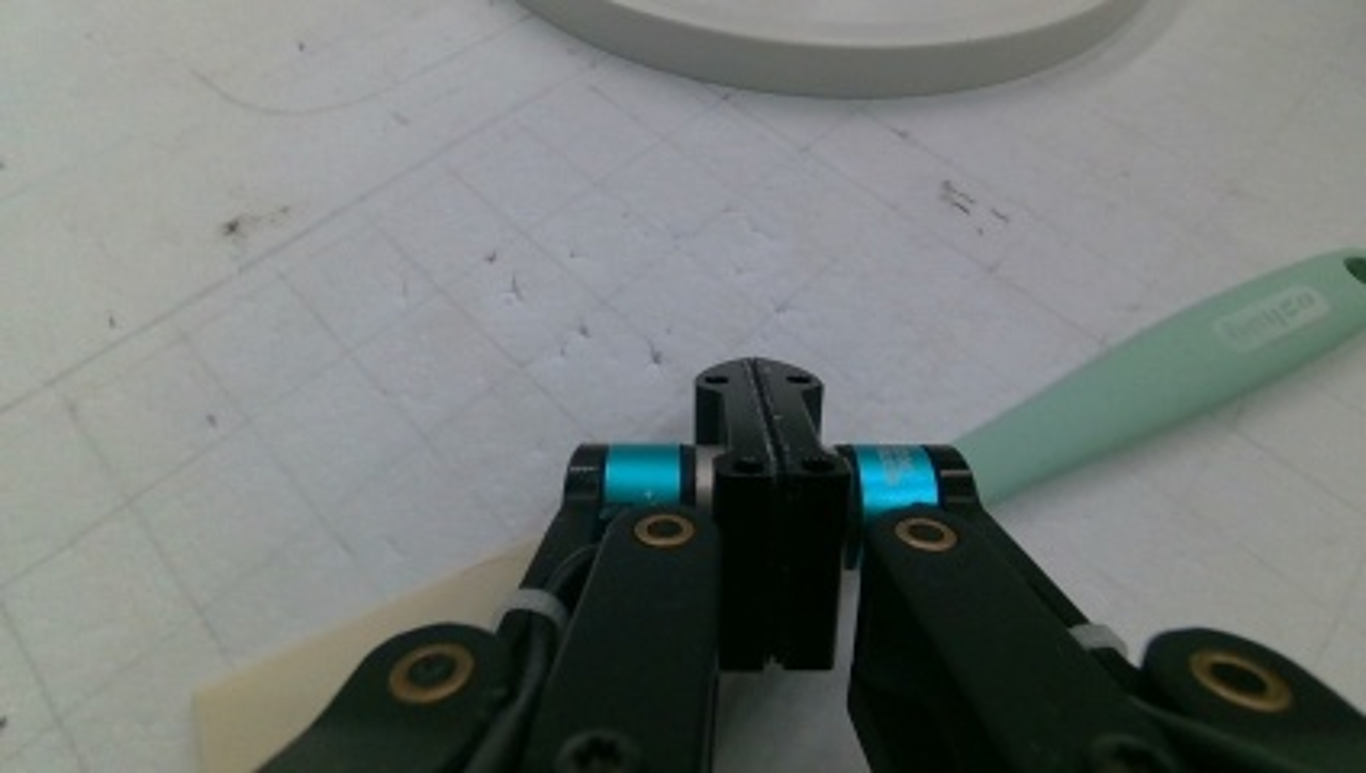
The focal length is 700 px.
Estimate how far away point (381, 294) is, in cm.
12.9
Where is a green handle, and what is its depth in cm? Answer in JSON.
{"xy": [1245, 336], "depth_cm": 11.8}
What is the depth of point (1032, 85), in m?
0.163
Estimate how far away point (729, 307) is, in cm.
12.9
